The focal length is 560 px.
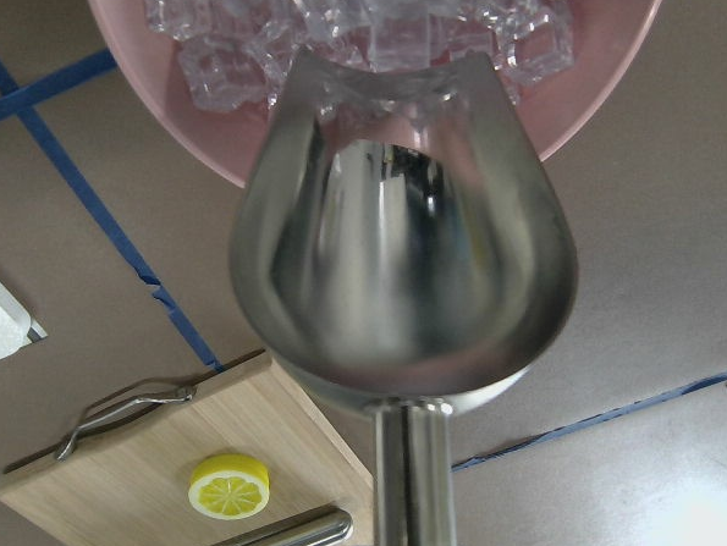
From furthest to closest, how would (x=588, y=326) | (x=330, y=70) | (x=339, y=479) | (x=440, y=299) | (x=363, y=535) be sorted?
(x=363, y=535) → (x=339, y=479) → (x=588, y=326) → (x=330, y=70) → (x=440, y=299)

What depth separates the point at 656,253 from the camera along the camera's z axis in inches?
15.26

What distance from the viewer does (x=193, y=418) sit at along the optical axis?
39.8 centimetres

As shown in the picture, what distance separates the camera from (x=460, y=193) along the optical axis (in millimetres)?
125

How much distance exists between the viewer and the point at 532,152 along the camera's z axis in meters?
0.134

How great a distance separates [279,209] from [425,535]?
73 millimetres

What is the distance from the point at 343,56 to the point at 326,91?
0.354 ft

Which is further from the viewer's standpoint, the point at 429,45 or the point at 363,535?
the point at 363,535

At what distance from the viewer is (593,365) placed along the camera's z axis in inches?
17.35

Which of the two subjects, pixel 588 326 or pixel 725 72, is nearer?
pixel 725 72

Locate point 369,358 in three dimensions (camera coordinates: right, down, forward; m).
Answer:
(0.001, 0.017, 0.112)

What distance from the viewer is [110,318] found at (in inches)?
14.34

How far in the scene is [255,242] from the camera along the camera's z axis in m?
0.125

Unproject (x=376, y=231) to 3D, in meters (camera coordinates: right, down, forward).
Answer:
(0.003, -0.009, 0.121)

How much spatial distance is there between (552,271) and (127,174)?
263 millimetres

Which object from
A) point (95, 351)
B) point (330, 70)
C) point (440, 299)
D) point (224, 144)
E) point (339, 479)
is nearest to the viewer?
point (440, 299)

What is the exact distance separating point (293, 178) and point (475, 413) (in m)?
0.368

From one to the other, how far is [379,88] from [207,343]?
28.2cm

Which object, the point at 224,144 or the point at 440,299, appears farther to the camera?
the point at 224,144

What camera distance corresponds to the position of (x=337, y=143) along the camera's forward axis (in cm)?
13.2

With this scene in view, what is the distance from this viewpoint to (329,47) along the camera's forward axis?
0.782 ft

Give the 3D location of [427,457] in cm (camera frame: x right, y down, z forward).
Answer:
(1.1, 3.3, 10.1)
